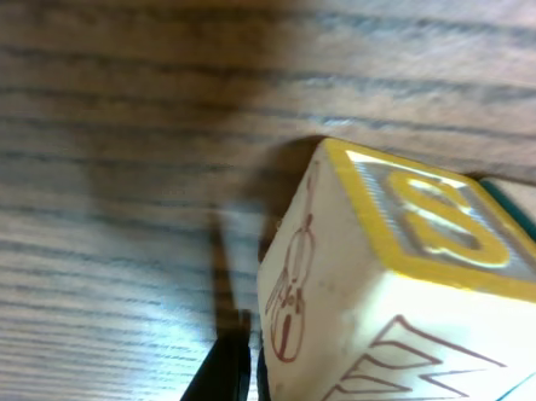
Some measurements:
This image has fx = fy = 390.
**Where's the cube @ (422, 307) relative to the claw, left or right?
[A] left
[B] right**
[B] right

